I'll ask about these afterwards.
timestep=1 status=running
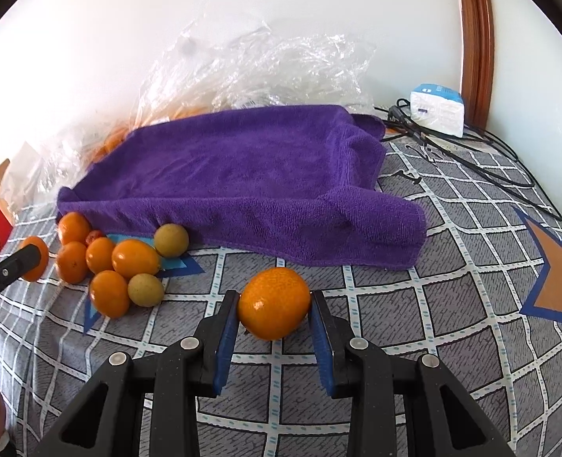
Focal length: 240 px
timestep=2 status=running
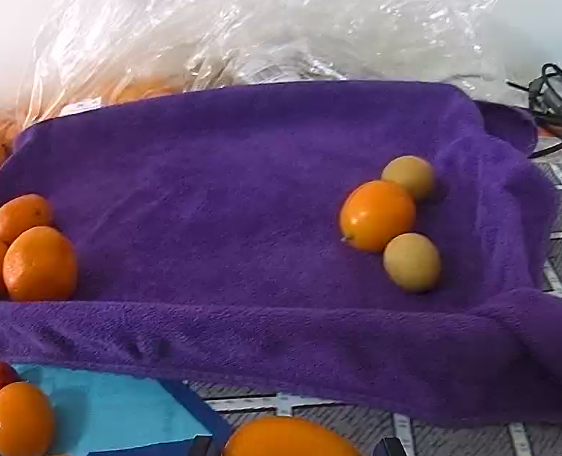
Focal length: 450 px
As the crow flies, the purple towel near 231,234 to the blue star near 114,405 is 104 millimeters.
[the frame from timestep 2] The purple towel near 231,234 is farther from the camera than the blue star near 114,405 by 65 millimeters.
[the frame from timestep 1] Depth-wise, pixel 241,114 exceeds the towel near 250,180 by 80 millimeters.
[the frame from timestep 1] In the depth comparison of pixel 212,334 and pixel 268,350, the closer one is pixel 212,334.
